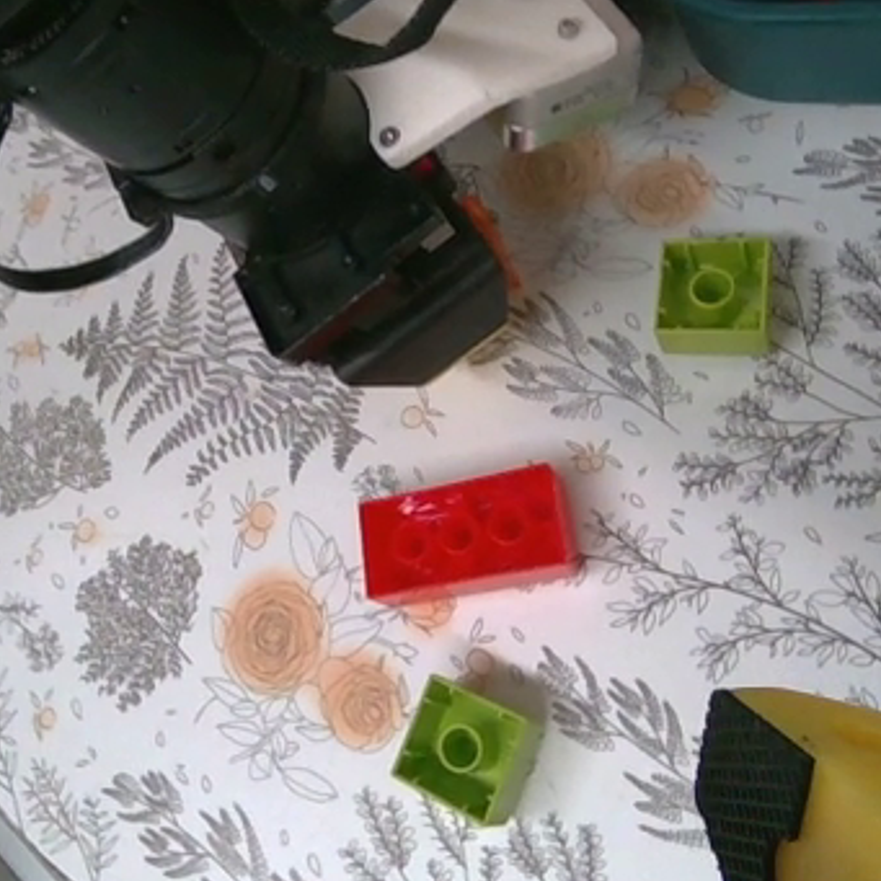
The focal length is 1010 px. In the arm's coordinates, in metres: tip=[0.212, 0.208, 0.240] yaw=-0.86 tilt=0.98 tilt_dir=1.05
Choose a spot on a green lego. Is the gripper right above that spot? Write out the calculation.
Green lego: pixel (471, 750)
Going straight down, the gripper lands at: (693, 805)
Error right in the picture: about -0.057 m
Error up in the picture: about 0.016 m
Picture right, in the arm's axes = (cos(yaw), sin(yaw)) = (cos(-0.86), sin(-0.86)) = (0.652, -0.758)
Picture up, in the arm's axes = (-sin(yaw), cos(yaw)) = (0.758, 0.652)
Move = error right * picture right + error up * picture up = -0.057 * (0.652, -0.758) + 0.016 * (0.758, 0.652) = (-0.025, 0.054) m
Goal = tip + move = (0.212, 0.208) + (-0.025, 0.054) = (0.187, 0.262) m
Length of the move = sqrt((-0.025)^2 + 0.054^2) = 0.060 m
Lined up (within 0.02 m)? 0.060 >= 0.02, so no
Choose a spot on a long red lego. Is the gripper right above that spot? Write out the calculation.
Long red lego: pixel (476, 536)
Going straight down, the gripper lands at: (693, 805)
Error right in the picture: about -0.047 m
Error up in the picture: about 0.077 m
Picture right, in the arm's axes = (cos(yaw), sin(yaw)) = (cos(-0.86), sin(-0.86)) = (0.652, -0.758)
Picture up, in the arm's axes = (-sin(yaw), cos(yaw)) = (0.758, 0.652)
Move = error right * picture right + error up * picture up = -0.047 * (0.652, -0.758) + 0.077 * (0.758, 0.652) = (0.028, 0.086) m
Goal = tip + move = (0.212, 0.208) + (0.028, 0.086) = (0.240, 0.294) m
Length of the move = sqrt(0.028^2 + 0.086^2) = 0.090 m
Lined up (within 0.02 m)? 0.090 >= 0.02, so no
